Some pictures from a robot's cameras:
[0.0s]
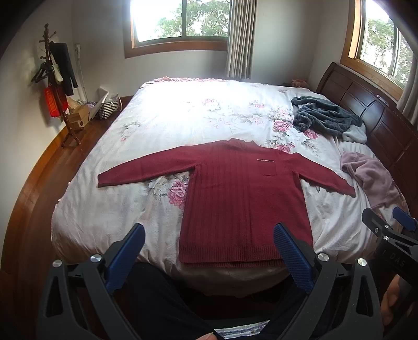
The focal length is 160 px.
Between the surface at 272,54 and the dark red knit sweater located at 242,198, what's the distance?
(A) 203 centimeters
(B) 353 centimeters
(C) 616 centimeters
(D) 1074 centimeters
A
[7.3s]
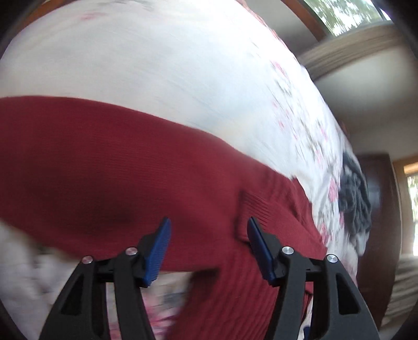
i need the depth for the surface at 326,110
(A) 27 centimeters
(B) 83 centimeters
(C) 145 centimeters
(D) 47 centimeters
B
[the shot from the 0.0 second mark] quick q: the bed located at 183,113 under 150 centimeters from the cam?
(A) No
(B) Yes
B
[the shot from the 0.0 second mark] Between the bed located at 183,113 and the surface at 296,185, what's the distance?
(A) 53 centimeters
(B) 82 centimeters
B
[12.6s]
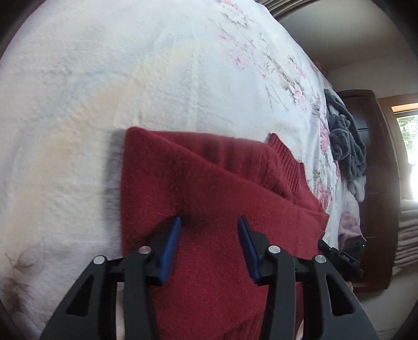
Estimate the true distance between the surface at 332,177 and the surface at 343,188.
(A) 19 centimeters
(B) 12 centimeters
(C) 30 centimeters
C
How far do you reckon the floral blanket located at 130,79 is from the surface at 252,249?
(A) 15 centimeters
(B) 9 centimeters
A
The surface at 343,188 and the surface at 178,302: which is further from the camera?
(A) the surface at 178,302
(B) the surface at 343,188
B
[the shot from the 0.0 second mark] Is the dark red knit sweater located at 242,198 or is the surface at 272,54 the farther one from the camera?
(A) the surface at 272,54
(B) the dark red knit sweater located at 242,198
A
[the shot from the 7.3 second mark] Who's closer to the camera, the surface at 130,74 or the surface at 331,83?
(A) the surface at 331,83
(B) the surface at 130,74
B
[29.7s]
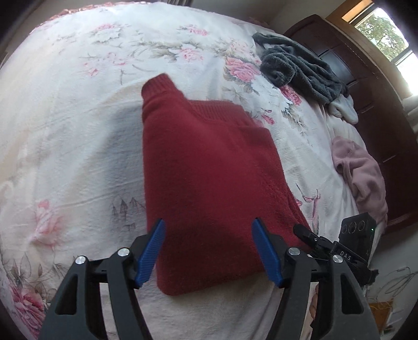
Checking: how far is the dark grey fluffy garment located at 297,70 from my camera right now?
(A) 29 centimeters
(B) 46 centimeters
B
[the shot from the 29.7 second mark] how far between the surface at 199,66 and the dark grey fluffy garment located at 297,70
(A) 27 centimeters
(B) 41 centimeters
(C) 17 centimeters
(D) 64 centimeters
B
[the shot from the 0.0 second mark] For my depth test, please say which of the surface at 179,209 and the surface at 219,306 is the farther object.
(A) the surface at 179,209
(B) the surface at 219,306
B
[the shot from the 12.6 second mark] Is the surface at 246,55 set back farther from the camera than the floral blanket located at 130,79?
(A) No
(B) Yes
B
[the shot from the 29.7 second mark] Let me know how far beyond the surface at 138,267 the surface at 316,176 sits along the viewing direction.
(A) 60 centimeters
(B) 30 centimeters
B
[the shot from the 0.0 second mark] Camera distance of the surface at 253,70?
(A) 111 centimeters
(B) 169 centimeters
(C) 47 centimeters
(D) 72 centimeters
B
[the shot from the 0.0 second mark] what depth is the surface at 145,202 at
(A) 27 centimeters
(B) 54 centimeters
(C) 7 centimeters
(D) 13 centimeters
B
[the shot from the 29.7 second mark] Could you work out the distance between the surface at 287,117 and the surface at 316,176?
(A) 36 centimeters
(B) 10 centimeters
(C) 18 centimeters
C
